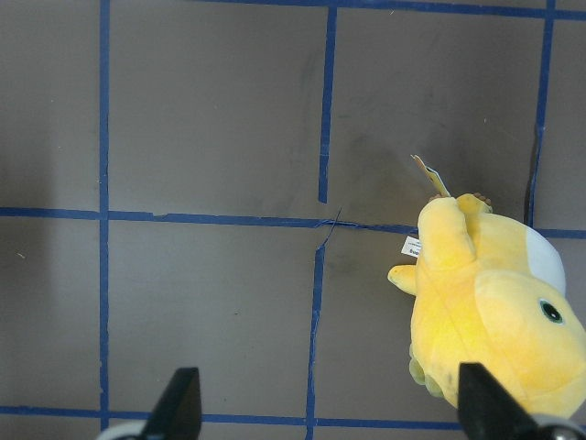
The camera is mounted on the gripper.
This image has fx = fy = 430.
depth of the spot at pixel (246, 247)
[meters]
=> Roughly 0.474 meters from the viewpoint.
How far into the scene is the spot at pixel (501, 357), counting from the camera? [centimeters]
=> 28.3 centimeters.
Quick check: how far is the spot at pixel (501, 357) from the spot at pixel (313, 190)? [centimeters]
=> Roughly 25.2 centimeters.
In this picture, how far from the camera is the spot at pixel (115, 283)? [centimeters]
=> Roughly 47.8 centimeters.
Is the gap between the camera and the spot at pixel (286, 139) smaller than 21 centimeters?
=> No
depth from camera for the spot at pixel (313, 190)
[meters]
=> Looks like 0.468 meters.
